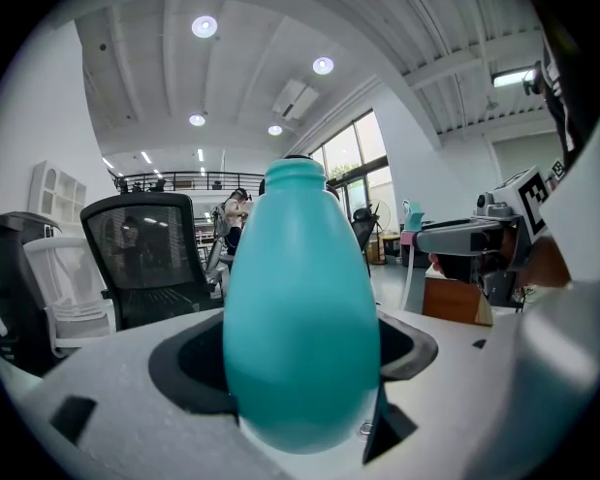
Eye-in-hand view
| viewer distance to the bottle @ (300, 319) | 2.4 inches. |
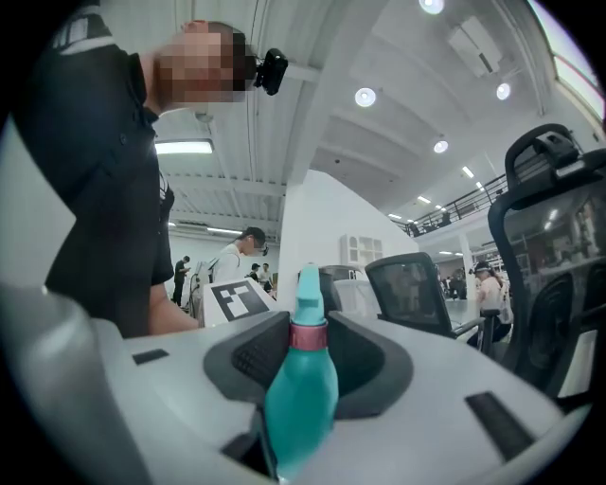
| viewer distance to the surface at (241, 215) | 146.8 inches. |
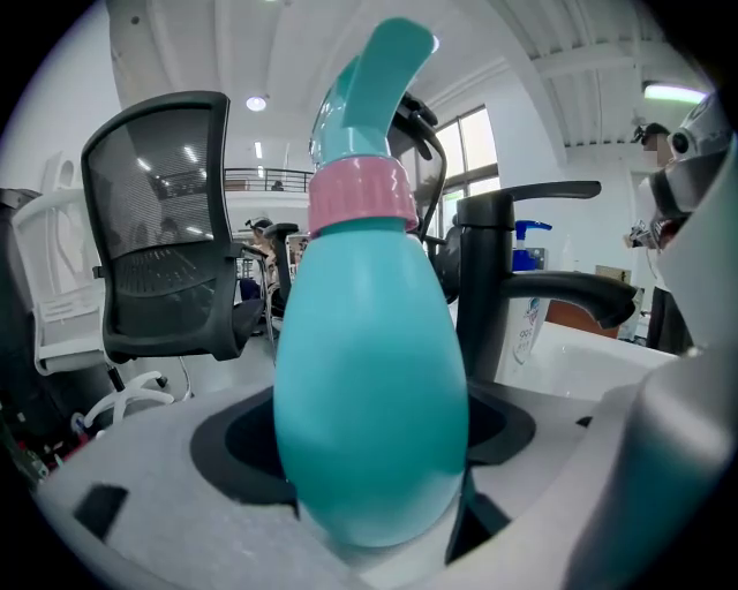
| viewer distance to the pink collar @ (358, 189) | 2.7 inches. |
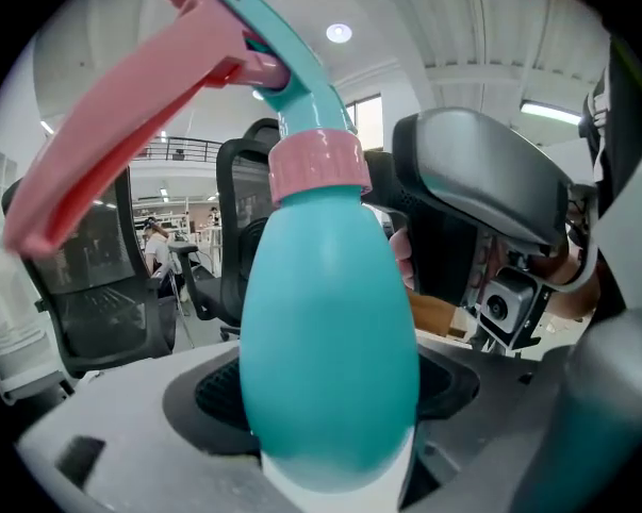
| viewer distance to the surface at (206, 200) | 172.6 inches. |
